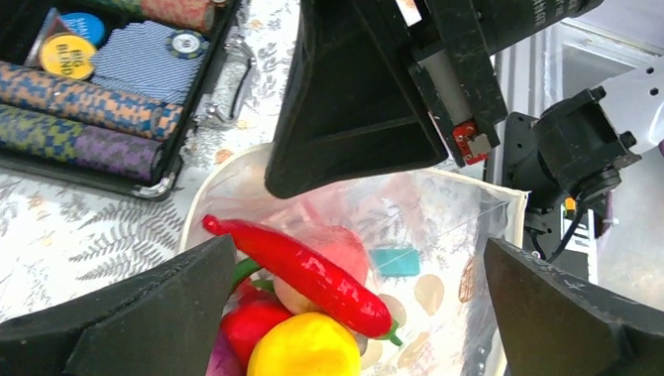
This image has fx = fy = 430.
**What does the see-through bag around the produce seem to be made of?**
Clear plastic

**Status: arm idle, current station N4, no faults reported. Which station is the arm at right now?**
The arm is at station N4.

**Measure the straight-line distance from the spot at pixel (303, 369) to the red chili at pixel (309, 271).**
~5.7 cm.

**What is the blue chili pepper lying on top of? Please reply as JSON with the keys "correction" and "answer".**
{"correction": "The chili pepper is red, not blue.", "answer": "It lies on top of other colorful produce-like items."}

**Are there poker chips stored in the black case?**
Yes, there are.

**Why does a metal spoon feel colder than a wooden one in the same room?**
Metal conducts heat away from your hand faster than wood does.

